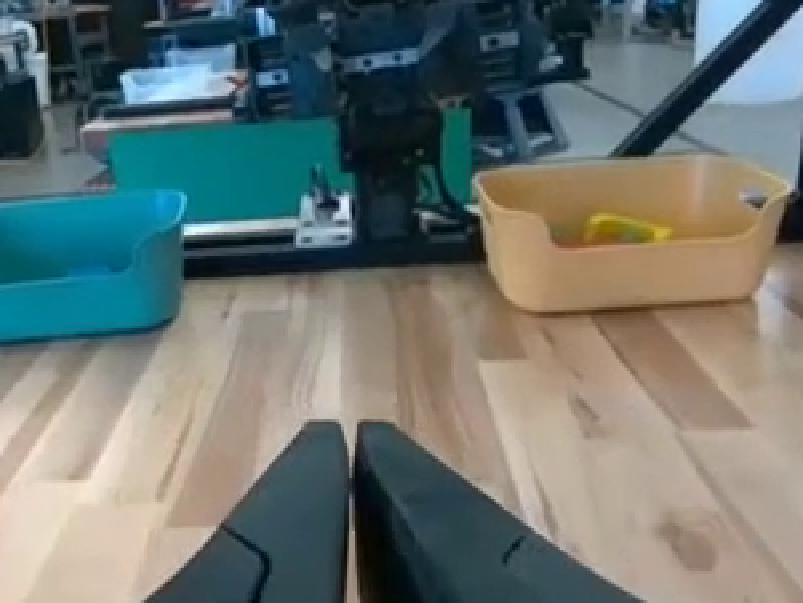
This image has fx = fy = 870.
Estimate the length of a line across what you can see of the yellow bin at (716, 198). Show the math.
Physical size ≈ 19.2 cm
Edge pixels: (486, 242), (777, 224)
Size in pixels = sqrt((777 - 486)^2 + (242 - 224)^2) = 292 px
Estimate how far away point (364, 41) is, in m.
0.57
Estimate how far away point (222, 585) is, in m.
0.06
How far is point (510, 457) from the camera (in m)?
0.45
